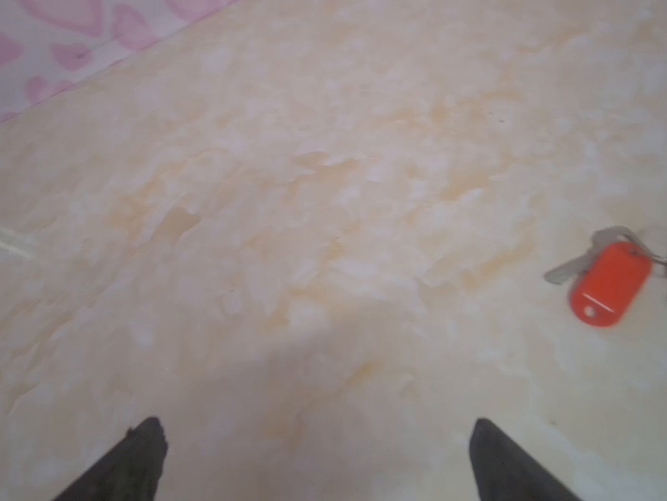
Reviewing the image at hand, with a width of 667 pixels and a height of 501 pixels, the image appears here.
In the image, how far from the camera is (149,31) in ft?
1.156

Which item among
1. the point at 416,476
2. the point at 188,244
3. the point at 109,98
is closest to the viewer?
the point at 416,476

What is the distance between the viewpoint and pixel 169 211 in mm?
245

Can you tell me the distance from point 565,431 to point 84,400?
0.276 metres

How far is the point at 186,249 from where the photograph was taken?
0.228 meters

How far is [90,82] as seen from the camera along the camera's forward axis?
0.325 m

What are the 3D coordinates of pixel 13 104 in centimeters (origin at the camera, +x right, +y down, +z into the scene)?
(-37.0, -15.8, 34.4)

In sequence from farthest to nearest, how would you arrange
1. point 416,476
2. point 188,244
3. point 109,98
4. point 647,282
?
point 109,98 → point 188,244 → point 647,282 → point 416,476

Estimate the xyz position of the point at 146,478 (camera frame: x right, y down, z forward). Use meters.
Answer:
(-0.051, 0.058, 0.082)

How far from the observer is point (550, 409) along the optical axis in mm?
163

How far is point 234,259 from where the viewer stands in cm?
22.0

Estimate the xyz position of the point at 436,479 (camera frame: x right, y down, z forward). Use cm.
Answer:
(5.0, 10.5, 15.8)

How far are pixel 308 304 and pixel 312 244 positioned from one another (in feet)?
0.128

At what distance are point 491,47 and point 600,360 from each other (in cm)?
22.0

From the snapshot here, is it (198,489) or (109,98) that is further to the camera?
(109,98)

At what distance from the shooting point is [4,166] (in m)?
0.296

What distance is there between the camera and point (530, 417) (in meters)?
0.163

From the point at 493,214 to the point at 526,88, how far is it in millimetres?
102

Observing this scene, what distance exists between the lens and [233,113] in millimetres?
275

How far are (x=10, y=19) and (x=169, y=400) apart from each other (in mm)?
384

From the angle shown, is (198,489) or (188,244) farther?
(188,244)

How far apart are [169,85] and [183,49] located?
0.046 m

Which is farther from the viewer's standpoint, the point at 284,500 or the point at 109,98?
the point at 109,98
